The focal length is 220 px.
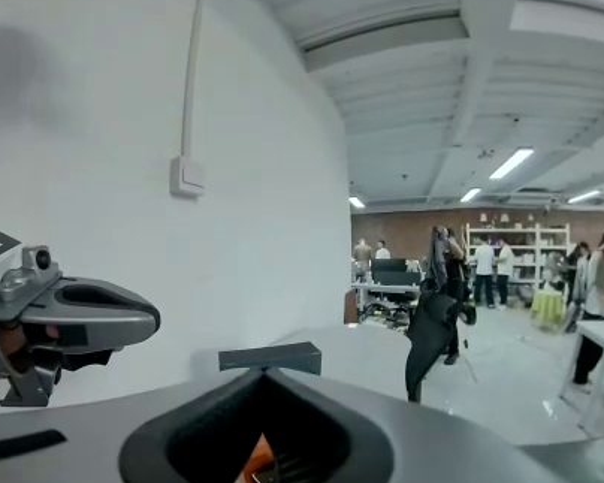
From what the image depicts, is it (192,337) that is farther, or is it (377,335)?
(377,335)

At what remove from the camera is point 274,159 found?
3.175 feet

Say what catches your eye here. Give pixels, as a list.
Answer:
- orange box [256,462]

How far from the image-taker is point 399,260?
12.324 ft

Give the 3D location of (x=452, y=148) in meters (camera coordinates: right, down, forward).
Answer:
(1.956, -1.207, 2.660)

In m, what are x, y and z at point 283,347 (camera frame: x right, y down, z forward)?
(-0.042, 0.265, 0.526)

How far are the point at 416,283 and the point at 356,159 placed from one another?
2.241 meters

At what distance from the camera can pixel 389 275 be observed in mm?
3749

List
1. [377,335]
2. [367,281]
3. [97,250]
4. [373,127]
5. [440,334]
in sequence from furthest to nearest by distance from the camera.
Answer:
1. [367,281]
2. [373,127]
3. [440,334]
4. [377,335]
5. [97,250]

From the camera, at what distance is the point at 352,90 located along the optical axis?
1938mm

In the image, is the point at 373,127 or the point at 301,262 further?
the point at 373,127

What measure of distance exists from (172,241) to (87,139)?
0.293 m

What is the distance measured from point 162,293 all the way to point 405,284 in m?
3.890

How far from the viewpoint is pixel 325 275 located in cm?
152.8

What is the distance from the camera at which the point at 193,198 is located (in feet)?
1.833

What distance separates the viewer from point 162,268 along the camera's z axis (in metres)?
0.459

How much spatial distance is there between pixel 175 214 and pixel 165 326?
27.9 cm

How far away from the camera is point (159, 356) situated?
42.2 centimetres
